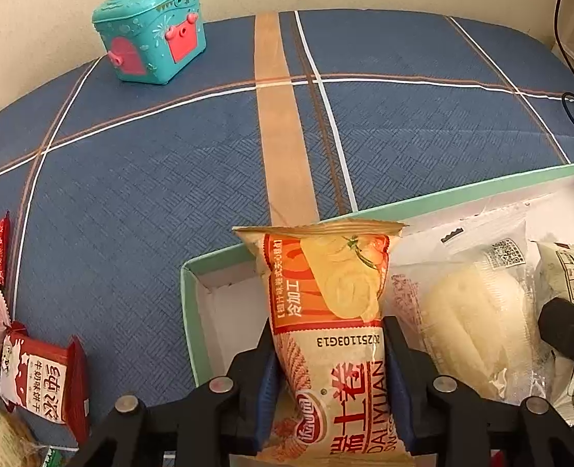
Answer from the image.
Is it the case that the point at <365, 31> is closer to the camera than the point at <512, 146>?
Answer: No.
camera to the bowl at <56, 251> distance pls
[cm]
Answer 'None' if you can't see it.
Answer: None
At which pixel can you see the orange roll-cake packet, and how far away, in cm? Answer 'None' if you can't see it.
Answer: <331, 313>, 9.2 centimetres
Give the range difference of the point at <254, 90> relative to the point at <65, 343>. [cm]
Answer: About 7.4 centimetres.
distance from the point at <109, 31> to the teal toy chest at <151, 30>? [cm]
Answer 'None' if you can't see it.
Answer: About 4.3 centimetres.
Locate the green-rimmed white box with one point. Answer 'None' if you can't see it.
Answer: <486, 187>
